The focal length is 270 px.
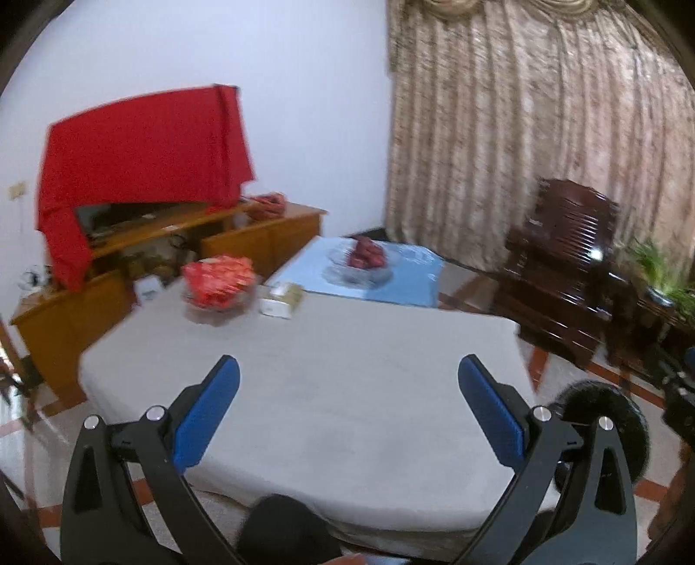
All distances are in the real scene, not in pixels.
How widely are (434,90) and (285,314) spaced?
8.227 ft

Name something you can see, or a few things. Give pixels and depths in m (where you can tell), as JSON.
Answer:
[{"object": "small box", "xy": [282, 299], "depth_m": 0.735}, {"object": "grey table", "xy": [347, 391], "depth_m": 0.521}, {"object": "wooden cabinet", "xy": [173, 252], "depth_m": 1.398}, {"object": "glass fruit dish", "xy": [365, 260]}]

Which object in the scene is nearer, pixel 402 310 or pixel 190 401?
pixel 190 401

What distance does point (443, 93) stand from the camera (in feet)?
6.28

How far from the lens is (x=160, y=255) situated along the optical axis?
133.1 cm

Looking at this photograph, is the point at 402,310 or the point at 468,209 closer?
the point at 402,310

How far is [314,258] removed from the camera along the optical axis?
1155 mm

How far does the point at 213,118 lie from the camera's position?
1051 millimetres

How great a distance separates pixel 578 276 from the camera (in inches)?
55.00

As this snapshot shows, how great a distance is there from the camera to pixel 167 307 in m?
0.78

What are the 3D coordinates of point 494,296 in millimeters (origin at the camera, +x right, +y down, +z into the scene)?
(899, 66, 1479)

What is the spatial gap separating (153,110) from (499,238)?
2.66 metres

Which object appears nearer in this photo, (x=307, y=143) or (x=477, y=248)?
(x=307, y=143)

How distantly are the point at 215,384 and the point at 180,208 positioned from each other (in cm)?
142.5

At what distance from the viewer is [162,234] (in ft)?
3.20

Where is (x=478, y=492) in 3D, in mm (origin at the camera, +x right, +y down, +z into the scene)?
(210, 336, 297)

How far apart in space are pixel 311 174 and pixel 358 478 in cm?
207.3

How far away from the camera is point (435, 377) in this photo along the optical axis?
55.0 centimetres
